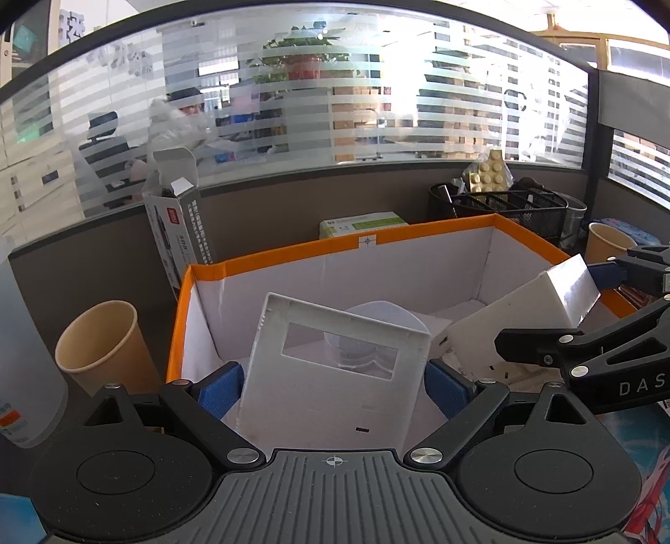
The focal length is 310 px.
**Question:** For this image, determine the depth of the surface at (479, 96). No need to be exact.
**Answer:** Approx. 322 mm

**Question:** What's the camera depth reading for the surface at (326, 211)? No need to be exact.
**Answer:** Approx. 355 mm

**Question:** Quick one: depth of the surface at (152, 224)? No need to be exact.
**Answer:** Approx. 280 mm

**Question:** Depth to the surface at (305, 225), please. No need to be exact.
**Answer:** Approx. 357 mm

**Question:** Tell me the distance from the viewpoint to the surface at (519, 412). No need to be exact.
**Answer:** Approx. 78 mm

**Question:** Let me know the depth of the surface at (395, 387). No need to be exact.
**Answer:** Approx. 138 mm

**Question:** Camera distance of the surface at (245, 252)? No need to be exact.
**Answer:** Approx. 353 mm

